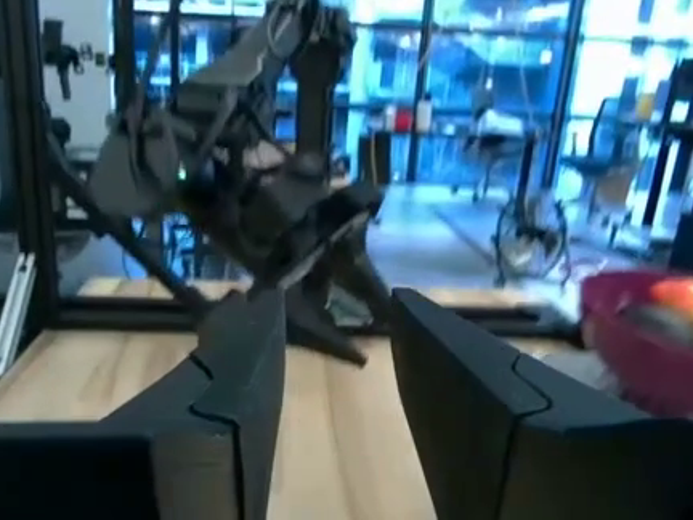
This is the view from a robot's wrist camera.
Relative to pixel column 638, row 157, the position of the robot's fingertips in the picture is lower.
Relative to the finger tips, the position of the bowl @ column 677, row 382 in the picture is lower.
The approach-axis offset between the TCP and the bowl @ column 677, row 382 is 16.4 cm.
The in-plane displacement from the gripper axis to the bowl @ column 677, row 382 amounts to 21.9 cm right and 13.9 cm down.
